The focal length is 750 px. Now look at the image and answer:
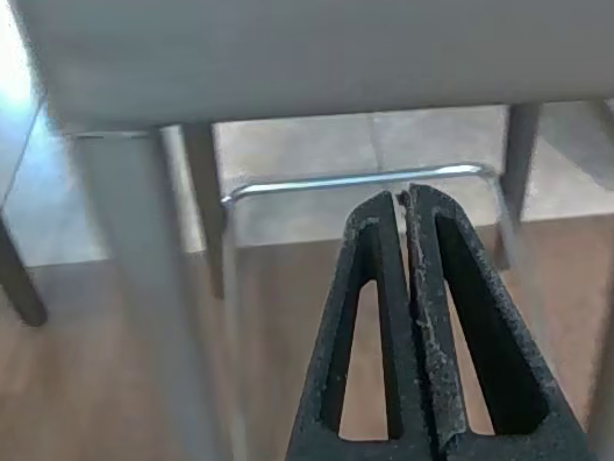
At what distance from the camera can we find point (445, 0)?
350 millimetres

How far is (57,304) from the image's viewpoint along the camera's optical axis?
1066 millimetres

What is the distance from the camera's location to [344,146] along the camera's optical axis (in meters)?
1.300

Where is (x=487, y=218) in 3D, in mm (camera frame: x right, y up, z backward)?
(283, 20, -1141)

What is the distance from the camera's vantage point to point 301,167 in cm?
126.5

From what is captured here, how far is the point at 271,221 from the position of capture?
1.167m

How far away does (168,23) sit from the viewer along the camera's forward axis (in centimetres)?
35.4

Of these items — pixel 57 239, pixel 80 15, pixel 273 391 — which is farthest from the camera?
pixel 57 239

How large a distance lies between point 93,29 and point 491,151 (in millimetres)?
1000

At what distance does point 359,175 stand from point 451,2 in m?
0.835

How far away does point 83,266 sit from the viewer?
1118mm

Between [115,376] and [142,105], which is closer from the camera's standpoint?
[142,105]

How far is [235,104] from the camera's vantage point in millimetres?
384

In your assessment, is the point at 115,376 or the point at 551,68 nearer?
the point at 551,68

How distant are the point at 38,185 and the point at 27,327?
0.319 m

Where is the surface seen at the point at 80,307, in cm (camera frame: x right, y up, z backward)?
(-31.3, -10.7, -105.9)

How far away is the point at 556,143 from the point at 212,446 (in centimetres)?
90.8

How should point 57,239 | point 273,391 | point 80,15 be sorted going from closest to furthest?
point 80,15 < point 273,391 < point 57,239

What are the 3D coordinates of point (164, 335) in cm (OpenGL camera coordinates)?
(-9.1, -6.8, -49.1)

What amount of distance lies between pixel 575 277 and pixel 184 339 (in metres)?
0.702

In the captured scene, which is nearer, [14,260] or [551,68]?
[551,68]

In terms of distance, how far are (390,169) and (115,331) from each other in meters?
0.510

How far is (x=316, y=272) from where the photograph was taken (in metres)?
1.079
